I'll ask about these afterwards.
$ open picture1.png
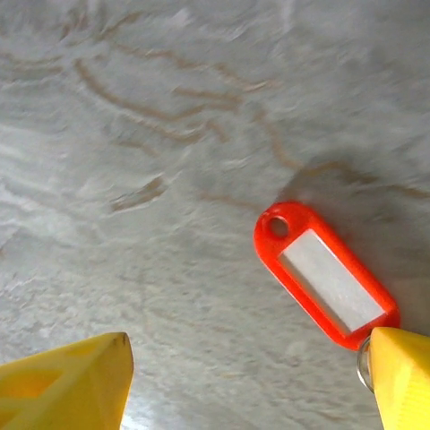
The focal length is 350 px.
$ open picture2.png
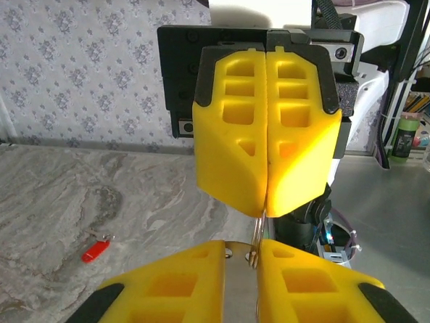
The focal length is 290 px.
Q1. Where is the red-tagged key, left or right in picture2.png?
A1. left

